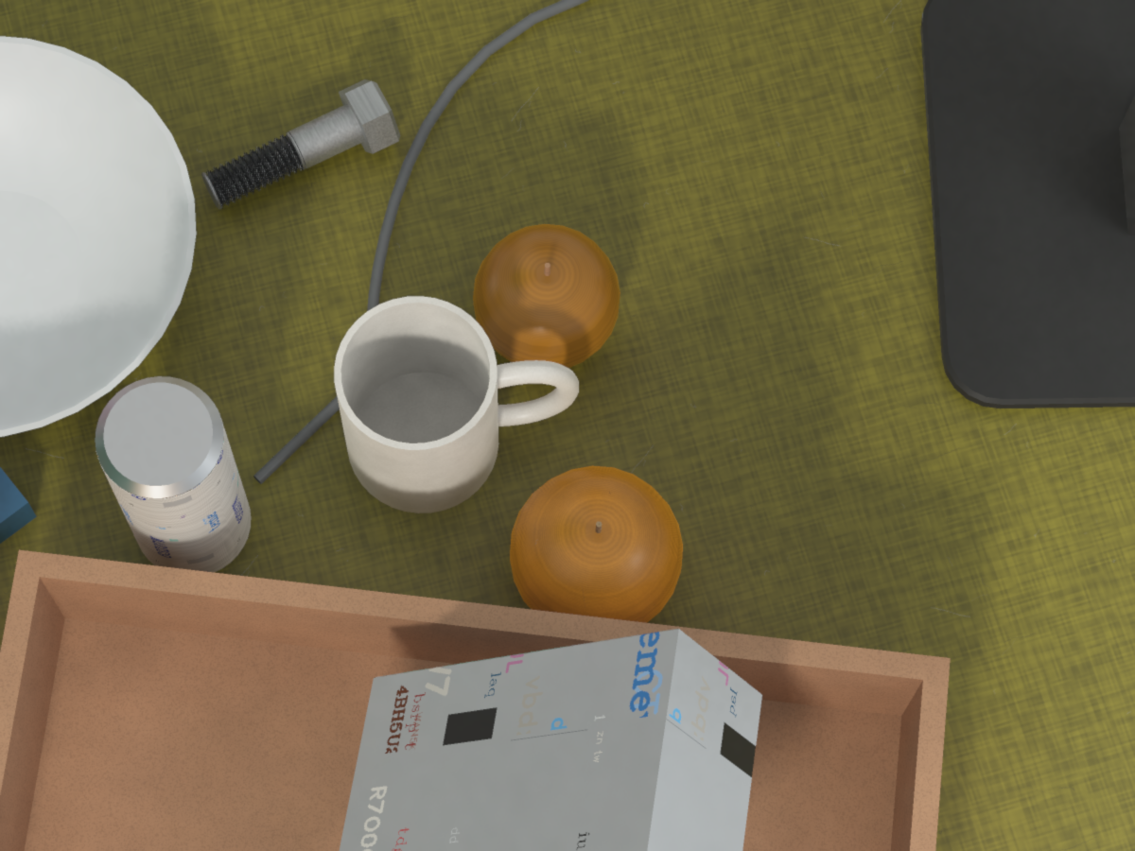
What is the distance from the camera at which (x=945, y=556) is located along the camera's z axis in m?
1.301

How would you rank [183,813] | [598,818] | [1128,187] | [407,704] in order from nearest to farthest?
[598,818] → [407,704] → [183,813] → [1128,187]

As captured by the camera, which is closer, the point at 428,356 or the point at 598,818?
the point at 598,818

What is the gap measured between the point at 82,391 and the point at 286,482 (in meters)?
0.101

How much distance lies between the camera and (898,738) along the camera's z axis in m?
1.272

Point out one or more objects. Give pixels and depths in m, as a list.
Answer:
- mug (429,396): 1.317 m

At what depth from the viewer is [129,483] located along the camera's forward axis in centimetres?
116.8

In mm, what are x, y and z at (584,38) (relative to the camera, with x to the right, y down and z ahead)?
(8, -188, 1379)

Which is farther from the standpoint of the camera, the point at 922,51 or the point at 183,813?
the point at 922,51

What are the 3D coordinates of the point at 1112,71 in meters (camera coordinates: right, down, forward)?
(0.262, -0.170, 1.367)

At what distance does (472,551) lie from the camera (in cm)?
129.8

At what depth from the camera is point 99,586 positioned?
3.998 feet

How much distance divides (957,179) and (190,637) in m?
0.419

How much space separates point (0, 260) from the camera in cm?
133.4

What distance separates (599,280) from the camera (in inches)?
50.48

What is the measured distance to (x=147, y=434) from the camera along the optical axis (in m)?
1.173

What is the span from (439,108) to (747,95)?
0.149 meters

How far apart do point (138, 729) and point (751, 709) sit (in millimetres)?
292
